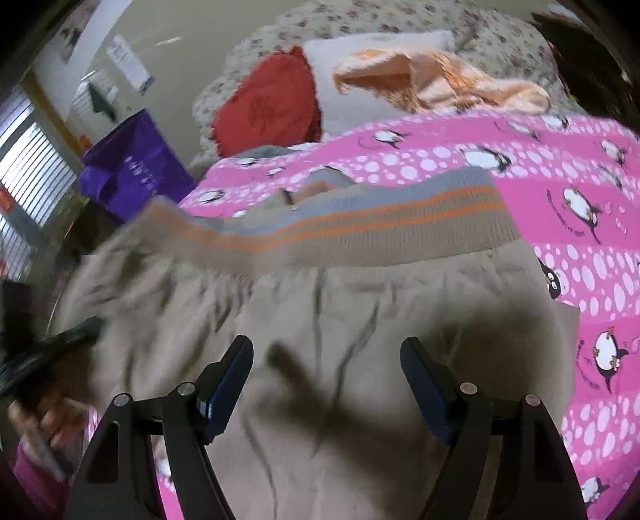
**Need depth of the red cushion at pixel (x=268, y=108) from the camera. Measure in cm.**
56.4 cm

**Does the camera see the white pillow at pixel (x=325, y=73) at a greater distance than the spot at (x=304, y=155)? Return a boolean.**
true

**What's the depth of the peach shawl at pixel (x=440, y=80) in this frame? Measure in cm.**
33.8 cm

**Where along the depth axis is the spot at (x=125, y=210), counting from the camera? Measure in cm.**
47.6 cm

